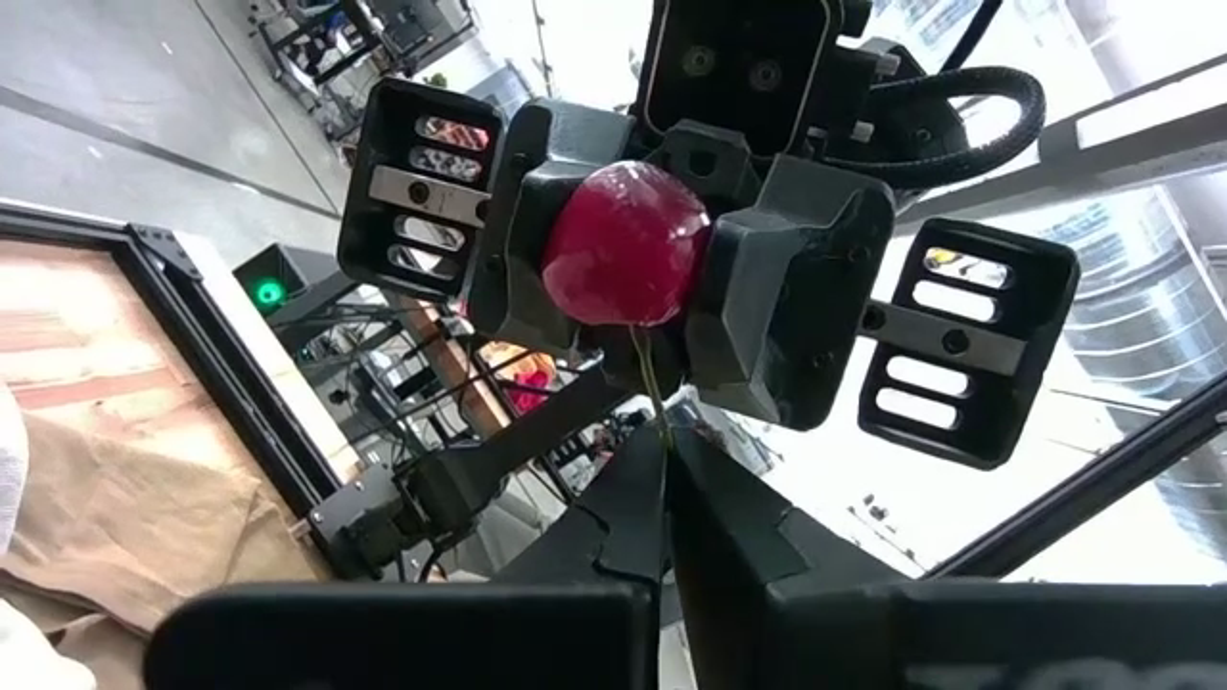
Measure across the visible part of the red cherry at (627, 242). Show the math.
Real size ≈ 2.4 cm
Endpoints: (598, 324), (654, 167)
Size in pixels = √((654 - 598)² + (324 - 167)²) = 167 px
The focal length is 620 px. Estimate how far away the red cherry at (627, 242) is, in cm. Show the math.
Depth = focal length · real size / size in pixels = 620 · 2.4 / 167 = 8.9 cm
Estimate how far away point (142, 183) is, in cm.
261.4
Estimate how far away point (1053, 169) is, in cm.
146.5
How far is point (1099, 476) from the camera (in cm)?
59.8
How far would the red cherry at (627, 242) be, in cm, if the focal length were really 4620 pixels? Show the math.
Depth = focal length · real size / size in pixels = 4620 · 2.4 / 167 = 66.4 cm
